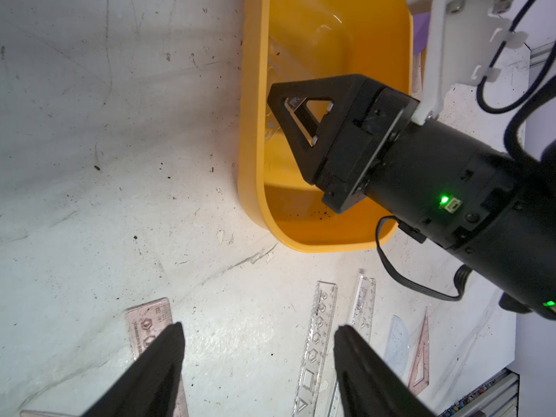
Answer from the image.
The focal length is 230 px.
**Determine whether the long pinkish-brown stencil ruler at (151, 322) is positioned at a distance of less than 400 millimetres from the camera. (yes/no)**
yes

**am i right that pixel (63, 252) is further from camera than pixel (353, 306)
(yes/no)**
no

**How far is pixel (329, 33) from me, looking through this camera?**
Depth: 261 millimetres.

